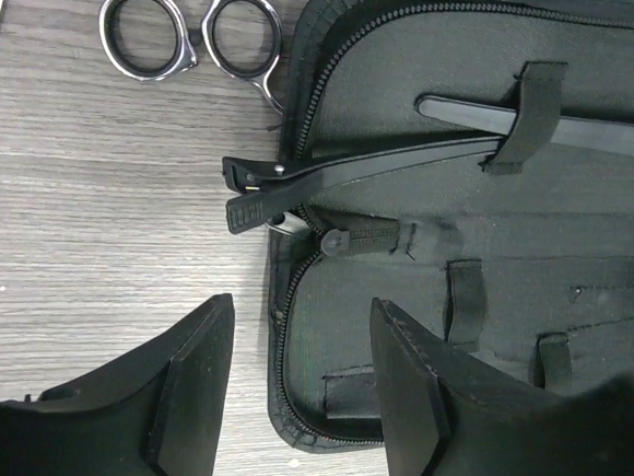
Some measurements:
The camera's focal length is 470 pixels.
For the black case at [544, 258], what's the left/right correction for the gripper?
[A] 11.0 centimetres to the left [B] 11.0 centimetres to the right
[B]
how far till the fingertips are even with the black case
[A] 2.7 centimetres [B] 5.1 centimetres
[B]
